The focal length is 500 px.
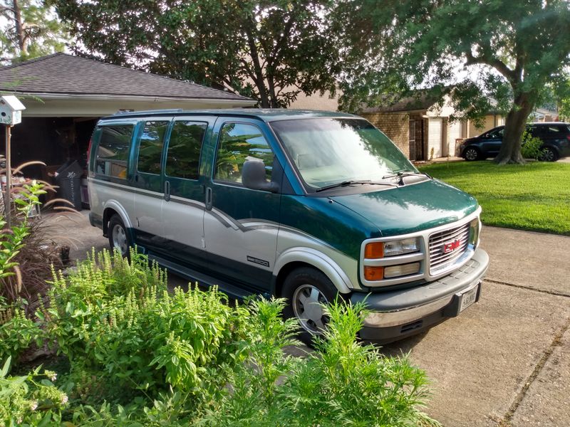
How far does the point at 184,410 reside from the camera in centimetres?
277

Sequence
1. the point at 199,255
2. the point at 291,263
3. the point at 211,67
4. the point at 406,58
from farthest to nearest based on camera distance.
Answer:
the point at 211,67
the point at 406,58
the point at 199,255
the point at 291,263

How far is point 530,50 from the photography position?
12.8 m

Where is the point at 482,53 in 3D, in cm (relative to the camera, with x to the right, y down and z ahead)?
(553, -451, 1402)

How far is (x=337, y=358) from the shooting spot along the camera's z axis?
94.3 inches

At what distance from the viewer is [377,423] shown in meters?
2.21

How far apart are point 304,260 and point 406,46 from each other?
12248mm

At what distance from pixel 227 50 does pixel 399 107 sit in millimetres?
10143

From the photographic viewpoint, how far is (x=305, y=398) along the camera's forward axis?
7.30 feet

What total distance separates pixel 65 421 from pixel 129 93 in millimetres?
9015

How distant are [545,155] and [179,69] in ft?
51.7

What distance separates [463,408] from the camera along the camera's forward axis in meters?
3.62

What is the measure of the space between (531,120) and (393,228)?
64.9 ft

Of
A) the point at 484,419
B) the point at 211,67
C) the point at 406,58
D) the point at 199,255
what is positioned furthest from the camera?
the point at 211,67

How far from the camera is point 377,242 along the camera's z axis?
13.0ft

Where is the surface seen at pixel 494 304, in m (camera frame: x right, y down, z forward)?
(2.29, 1.00, 5.47)

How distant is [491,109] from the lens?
1659 cm

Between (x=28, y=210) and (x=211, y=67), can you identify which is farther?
(x=211, y=67)

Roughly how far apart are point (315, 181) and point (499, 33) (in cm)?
1048

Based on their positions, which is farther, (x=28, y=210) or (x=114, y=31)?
(x=114, y=31)

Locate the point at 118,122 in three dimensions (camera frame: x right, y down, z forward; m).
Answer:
(-2.34, -1.29, 7.01)

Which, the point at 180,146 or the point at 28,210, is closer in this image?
the point at 28,210

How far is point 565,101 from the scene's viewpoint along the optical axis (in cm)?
1452
